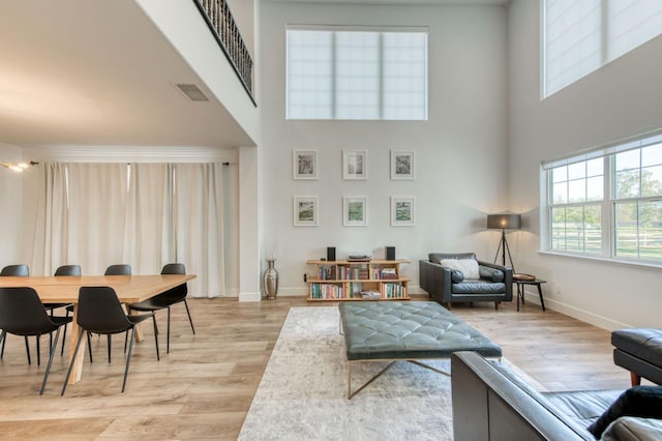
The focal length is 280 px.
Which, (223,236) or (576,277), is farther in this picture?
(223,236)

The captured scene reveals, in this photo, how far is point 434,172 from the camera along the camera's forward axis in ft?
16.7

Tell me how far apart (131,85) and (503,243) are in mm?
5448

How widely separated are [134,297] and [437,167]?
479 centimetres

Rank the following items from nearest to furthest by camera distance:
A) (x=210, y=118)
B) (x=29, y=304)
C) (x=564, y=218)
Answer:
1. (x=29, y=304)
2. (x=210, y=118)
3. (x=564, y=218)

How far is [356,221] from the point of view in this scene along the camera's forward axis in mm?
5004

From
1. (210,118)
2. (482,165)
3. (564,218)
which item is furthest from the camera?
(482,165)

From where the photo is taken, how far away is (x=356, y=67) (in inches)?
201

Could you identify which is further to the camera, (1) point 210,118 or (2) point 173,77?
(1) point 210,118

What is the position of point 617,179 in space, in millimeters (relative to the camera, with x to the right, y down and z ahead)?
(3395, -485, 3322)

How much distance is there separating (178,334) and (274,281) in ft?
5.54

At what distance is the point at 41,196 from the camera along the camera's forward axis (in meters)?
4.56

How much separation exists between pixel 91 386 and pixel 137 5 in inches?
107

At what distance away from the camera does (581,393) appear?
4.55 ft

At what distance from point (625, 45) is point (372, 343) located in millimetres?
4366

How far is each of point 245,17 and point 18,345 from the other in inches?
204

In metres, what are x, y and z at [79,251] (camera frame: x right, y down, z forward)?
(-4.16, 0.50, 4.62)

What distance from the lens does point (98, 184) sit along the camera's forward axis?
4.68 meters

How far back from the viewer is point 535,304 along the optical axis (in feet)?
14.1

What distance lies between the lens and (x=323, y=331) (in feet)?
10.6

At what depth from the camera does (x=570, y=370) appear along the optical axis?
2.37 m

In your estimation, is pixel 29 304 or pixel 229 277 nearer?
pixel 29 304

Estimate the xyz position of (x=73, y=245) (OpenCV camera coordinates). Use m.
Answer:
(-4.21, 0.41, 4.58)
